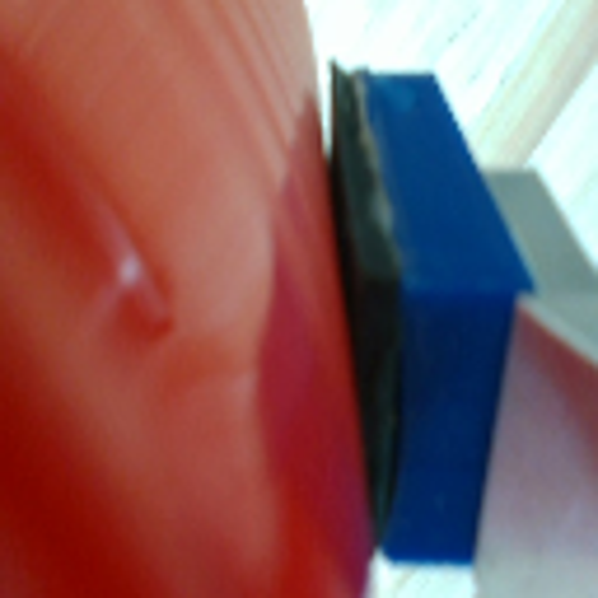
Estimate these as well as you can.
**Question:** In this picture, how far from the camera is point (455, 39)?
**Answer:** About 27.9 centimetres

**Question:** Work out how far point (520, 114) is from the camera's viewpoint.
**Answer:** About 29.6 centimetres

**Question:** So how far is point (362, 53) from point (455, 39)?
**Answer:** About 4.6 centimetres

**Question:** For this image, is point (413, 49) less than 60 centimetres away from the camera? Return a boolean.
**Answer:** True

